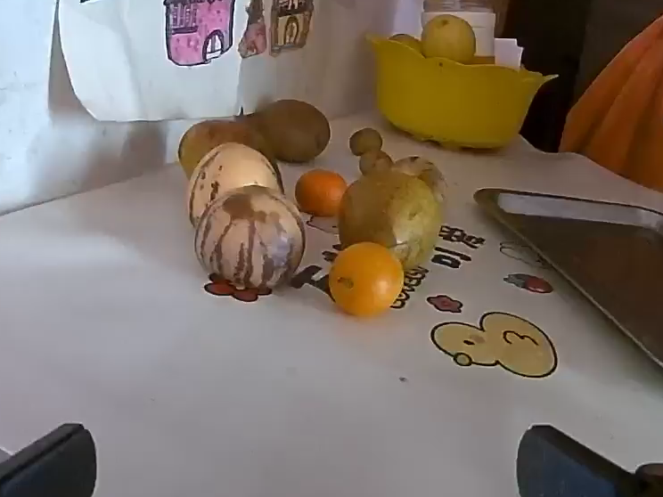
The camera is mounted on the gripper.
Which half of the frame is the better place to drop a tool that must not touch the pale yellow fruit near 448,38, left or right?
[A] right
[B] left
B
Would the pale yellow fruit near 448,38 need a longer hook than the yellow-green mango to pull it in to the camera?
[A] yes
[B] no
A
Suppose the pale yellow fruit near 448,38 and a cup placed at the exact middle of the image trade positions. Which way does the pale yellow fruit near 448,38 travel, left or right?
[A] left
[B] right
A
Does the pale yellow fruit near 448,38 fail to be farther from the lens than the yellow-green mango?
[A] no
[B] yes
A
